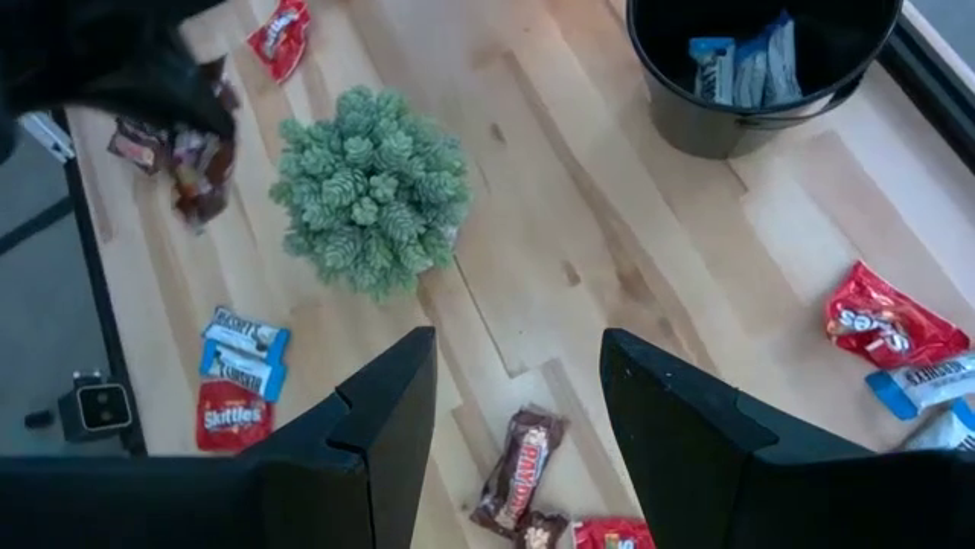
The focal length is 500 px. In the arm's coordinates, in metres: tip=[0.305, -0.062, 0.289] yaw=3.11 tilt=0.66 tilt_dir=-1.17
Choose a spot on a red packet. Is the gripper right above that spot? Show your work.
Red packet: at (881, 327)
Where the gripper would land: (618, 380)
Gap right in the picture ≈ 0.174 m
Gap up in the picture ≈ 0.034 m
Picture right, in the arm's axes = (cos(yaw), sin(yaw)) = (cos(3.11), sin(3.11)) = (-1.000, 0.032)
Picture up, in the arm's axes = (-sin(yaw), cos(yaw)) = (-0.032, -1.000)
Move = gap right × picture right + gap up × picture up = 0.174 × (-1.000, 0.032) + 0.034 × (-0.032, -1.000) = (-0.175, -0.028) m
New position = tip + move = (0.305, -0.062) + (-0.175, -0.028) = (0.130, -0.090) m
Distance to move = √((-0.175)² + (-0.028)²) = 0.177 m
Lined up (within 0.02 m)? 0.177 ≥ 0.02, so no
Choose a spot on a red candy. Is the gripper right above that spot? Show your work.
Red candy: at (235, 421)
Where the gripper would land: (618, 380)
Gap right in the picture ≈ -0.343 m
Gap up in the picture ≈ -0.036 m
Picture right, in the arm's axes = (cos(yaw), sin(yaw)) = (cos(3.11), sin(3.11)) = (-1.000, 0.032)
Picture up, in the arm's axes = (-sin(yaw), cos(yaw)) = (-0.032, -1.000)
Move = gap right × picture right + gap up × picture up = -0.343 × (-1.000, 0.032) + (-0.036) × (-0.032, -1.000) = (0.344, 0.025) m
New position = tip + move = (0.305, -0.062) + (0.344, 0.025) = (0.649, -0.037) m
Distance to move = √(0.344² + 0.025²) = 0.345 m
Lined up (within 0.02 m)? 0.345 ≥ 0.02, so no
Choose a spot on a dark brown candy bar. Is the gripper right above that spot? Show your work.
Dark brown candy bar: at (537, 427)
Where the gripper would land: (618, 380)
Gap right in the picture ≈ -0.060 m
Gap up in the picture ≈ -0.034 m
Picture right, in the arm's axes = (cos(yaw), sin(yaw)) = (cos(3.11), sin(3.11)) = (-1.000, 0.032)
Picture up, in the arm's axes = (-sin(yaw), cos(yaw)) = (-0.032, -1.000)
Move = gap right × picture right + gap up × picture up = -0.060 × (-1.000, 0.032) + (-0.034) × (-0.032, -1.000) = (0.061, 0.032) m
New position = tip + move = (0.305, -0.062) + (0.061, 0.032) = (0.366, -0.030) m
Distance to move = √(0.061² + 0.032²) = 0.069 m
Lined up (within 0.02 m)? 0.069 ≥ 0.02, so no
